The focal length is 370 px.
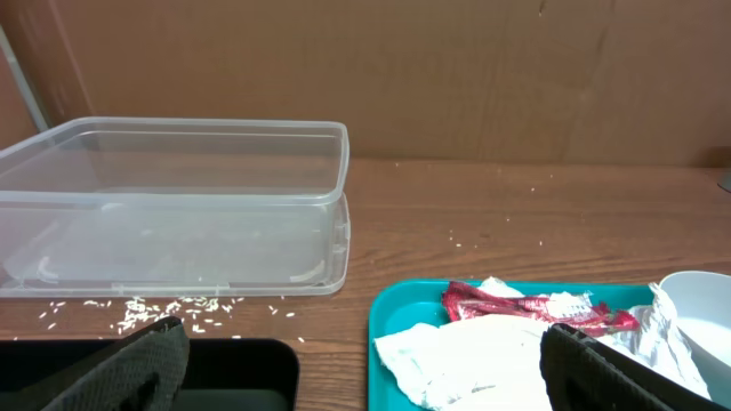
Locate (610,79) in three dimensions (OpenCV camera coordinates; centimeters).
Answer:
(36.3, -19.0, 54.8)

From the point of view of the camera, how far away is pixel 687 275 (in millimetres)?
298

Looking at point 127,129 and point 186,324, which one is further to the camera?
point 127,129

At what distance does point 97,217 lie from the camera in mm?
282

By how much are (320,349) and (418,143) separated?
1.285 feet

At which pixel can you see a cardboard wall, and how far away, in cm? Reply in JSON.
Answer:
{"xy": [458, 69], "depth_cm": 53.5}

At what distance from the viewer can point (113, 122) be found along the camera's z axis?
41.9 cm

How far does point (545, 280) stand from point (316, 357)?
0.237m

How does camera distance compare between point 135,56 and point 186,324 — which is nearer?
point 186,324

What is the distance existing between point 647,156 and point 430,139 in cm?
37.1

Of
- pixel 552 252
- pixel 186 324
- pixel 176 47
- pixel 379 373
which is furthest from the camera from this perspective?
pixel 176 47

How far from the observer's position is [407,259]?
0.389 meters

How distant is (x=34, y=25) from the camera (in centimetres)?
49.2

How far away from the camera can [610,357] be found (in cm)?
7.3

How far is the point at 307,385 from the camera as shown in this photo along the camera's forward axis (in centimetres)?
26.3

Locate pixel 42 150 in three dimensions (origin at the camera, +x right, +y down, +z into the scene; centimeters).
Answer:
(-32.7, -5.7, 37.0)

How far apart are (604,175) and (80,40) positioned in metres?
0.797

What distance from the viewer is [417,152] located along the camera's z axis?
0.602 m
